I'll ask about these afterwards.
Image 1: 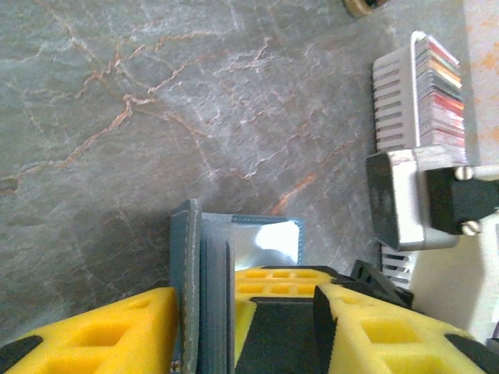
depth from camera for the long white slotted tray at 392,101 about 27.2 centimeters
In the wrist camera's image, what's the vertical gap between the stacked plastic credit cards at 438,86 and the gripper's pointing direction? up by 3.7 centimeters
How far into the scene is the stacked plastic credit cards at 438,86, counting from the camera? about 26.1 centimeters
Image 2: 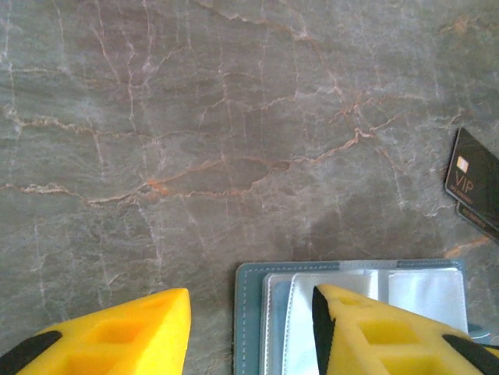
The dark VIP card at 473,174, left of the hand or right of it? right
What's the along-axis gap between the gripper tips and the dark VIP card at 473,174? about 13.9 centimeters
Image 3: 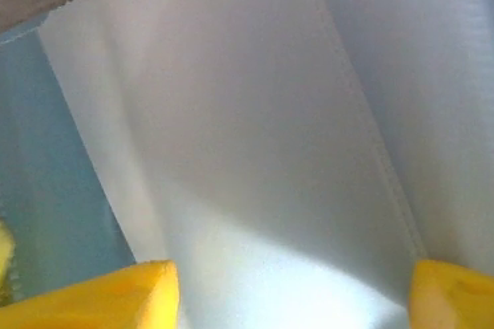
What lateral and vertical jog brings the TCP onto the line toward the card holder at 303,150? right by 0.1 centimeters, up by 1.8 centimeters
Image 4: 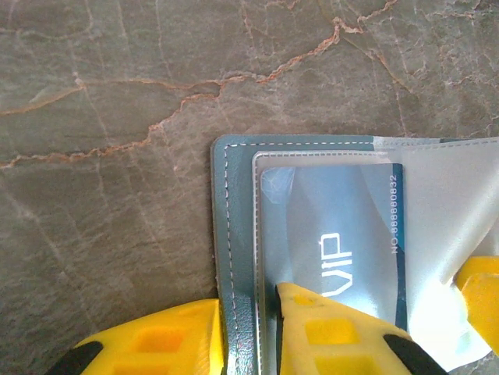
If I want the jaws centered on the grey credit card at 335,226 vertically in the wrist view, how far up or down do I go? up by 1.7 centimeters
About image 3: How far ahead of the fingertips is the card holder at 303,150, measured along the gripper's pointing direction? about 1.8 centimeters
